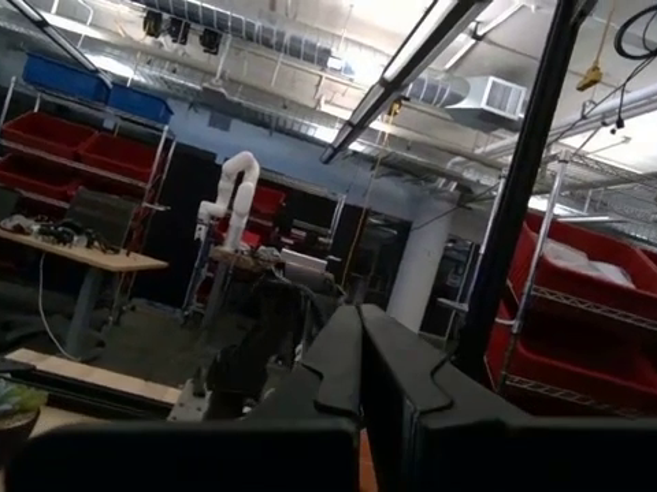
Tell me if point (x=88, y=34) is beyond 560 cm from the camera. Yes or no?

no

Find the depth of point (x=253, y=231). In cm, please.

Looks like 362 cm.

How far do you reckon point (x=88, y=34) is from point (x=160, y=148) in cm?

Close to 158 cm.

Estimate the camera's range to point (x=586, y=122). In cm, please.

346 cm from the camera.

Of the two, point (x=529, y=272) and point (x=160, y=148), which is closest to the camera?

That would be point (x=529, y=272).

